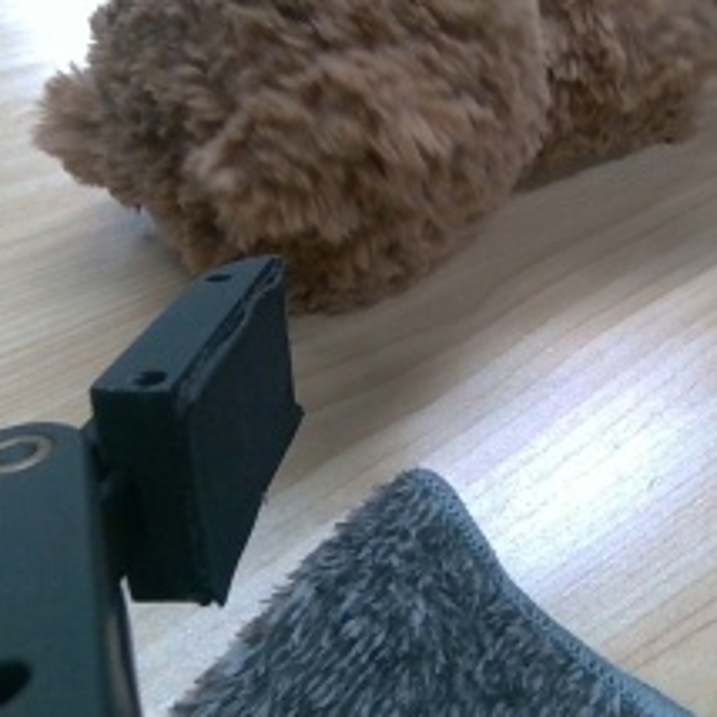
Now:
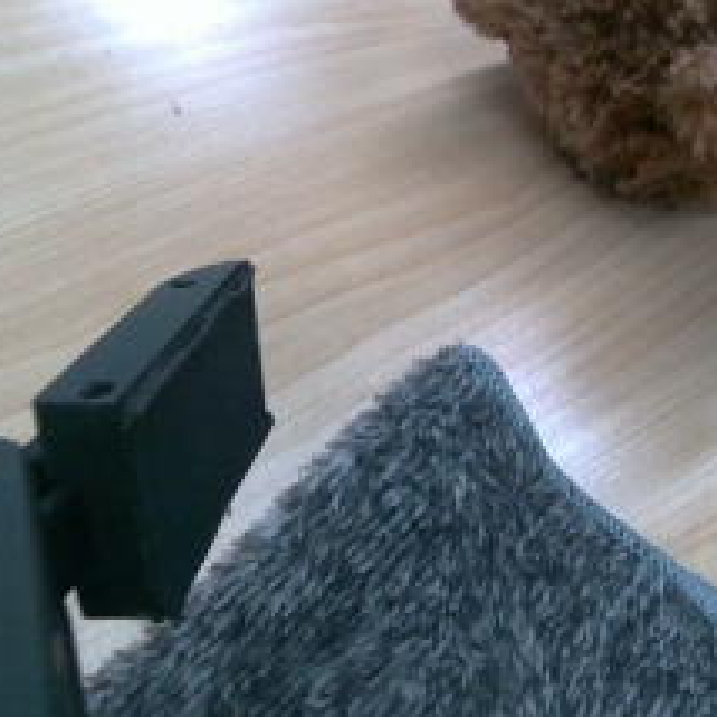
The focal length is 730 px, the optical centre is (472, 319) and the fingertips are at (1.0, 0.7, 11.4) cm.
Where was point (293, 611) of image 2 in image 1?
out of view
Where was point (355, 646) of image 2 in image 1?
out of view
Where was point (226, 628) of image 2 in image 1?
out of view
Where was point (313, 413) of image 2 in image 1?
[280, 535]
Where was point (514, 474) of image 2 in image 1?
[472, 595]
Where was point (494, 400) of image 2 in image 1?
[450, 523]
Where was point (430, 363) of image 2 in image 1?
[388, 489]
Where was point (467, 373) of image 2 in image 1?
[423, 498]
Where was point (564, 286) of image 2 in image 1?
[522, 397]
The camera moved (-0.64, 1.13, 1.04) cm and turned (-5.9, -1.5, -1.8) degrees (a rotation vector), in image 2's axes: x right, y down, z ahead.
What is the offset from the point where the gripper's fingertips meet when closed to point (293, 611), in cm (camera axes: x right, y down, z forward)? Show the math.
Same point in image 1: out of view, so can't triangulate
Depth ~ 14.0 cm
Right of the camera = (x - centre x) * depth / focal length = (293 - 472) * 14.0 / 730 = -3.4 cm
Down from the camera = (y - centre y) * depth / focal length = (611 - 319) * 14.0 / 730 = 5.6 cm
Offset = (right, down, depth) - fingertips = (-3.4, 5.6, 14.0) - (1.0, 0.7, 11.4) = (-4.4, 4.9, 2.6) cm
Would closing now pinch that exact spot? no
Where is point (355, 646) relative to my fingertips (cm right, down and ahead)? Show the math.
Same point in image 1: out of view, so can't triangulate
Depth ~ 14.2 cm
Right of the camera = (x - centre x) * depth / focal length = (355 - 472) * 14.2 / 730 = -2.3 cm
Down from the camera = (y - centre y) * depth / focal length = (646 - 319) * 14.2 / 730 = 6.4 cm
Offset = (right, down, depth) - fingertips = (-2.3, 6.4, 14.2) - (1.0, 0.7, 11.4) = (-3.3, 5.7, 2.8) cm
Would closing now pinch that exact spot? no
